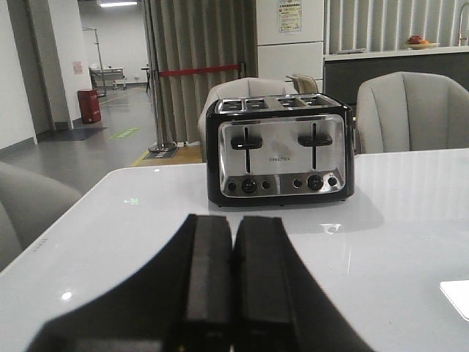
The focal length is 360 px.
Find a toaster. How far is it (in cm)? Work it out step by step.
Position in the image: (281, 149)
Edges: (206, 152), (352, 146)
Apparent size = √((352 - 206)² + (152 - 146)²) = 146 px
Real size ≈ 25.5 cm
Distance = focal length · real size / apparent size = 360 · 25.5 / 146 = 62.9 cm
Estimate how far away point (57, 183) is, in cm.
77.6
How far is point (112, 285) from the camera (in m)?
0.46
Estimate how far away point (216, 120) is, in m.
0.61
